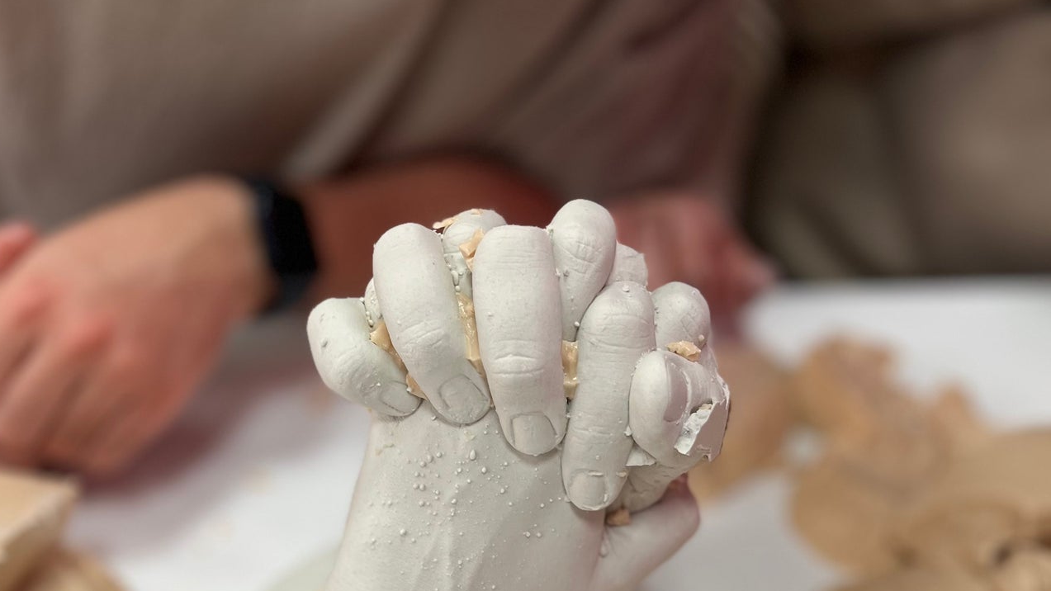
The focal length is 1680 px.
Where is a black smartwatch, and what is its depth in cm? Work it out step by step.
Position in the image: (282, 243)
Endpoints: (268, 178), (295, 305)
Size in pixels = √((295 − 268)² + (305 − 178)²) = 130 px
Physical size ≈ 4.9 cm
Depth = focal length × physical size / size in pixels = 1680 × 4.9 / 130 = 63.3 cm
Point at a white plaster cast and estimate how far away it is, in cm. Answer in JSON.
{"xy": [472, 489], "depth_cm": 42.1}
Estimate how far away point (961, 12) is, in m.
0.70
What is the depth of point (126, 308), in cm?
57.5
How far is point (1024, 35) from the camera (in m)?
0.69
